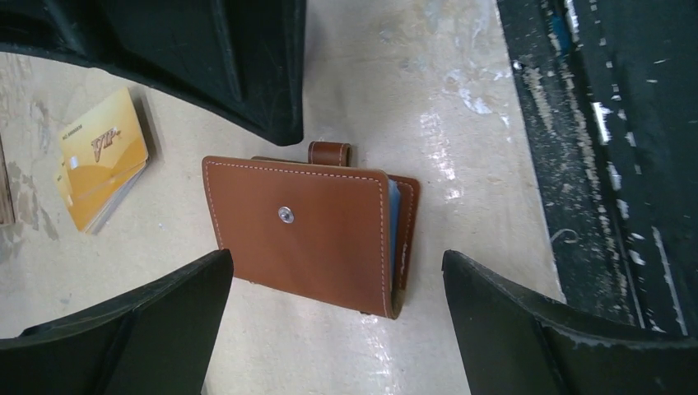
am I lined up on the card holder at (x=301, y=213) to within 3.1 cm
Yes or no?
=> yes
